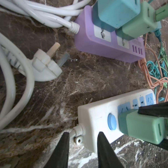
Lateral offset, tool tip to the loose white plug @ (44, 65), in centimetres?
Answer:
For the loose white plug @ (44, 65): 3.6 centimetres left.
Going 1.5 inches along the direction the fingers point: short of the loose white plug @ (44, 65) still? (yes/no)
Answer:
No.
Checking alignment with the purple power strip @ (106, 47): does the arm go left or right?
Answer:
That's right.
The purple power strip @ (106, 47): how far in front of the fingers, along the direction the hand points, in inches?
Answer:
It's 3.6 inches.
